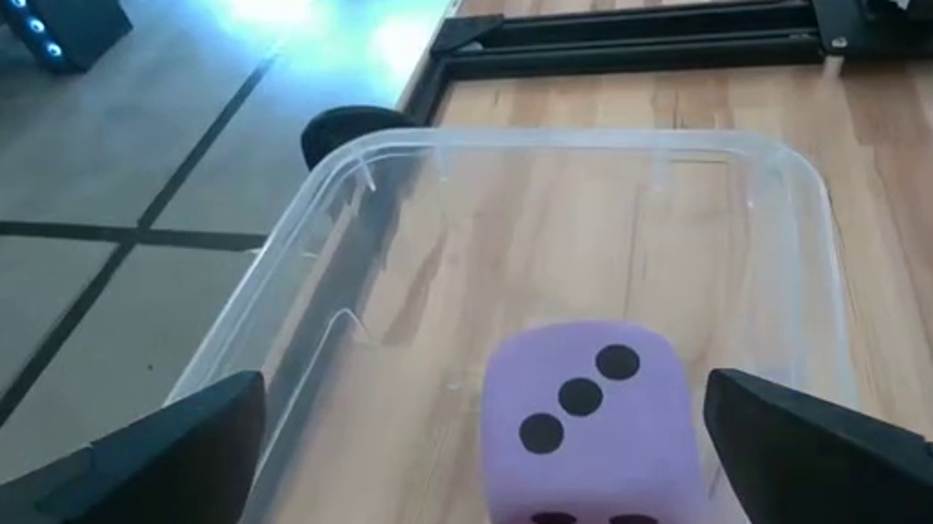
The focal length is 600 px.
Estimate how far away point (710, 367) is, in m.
0.316
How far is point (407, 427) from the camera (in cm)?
33.1
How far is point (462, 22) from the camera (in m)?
0.582
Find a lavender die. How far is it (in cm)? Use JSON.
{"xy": [594, 425], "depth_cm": 21.9}
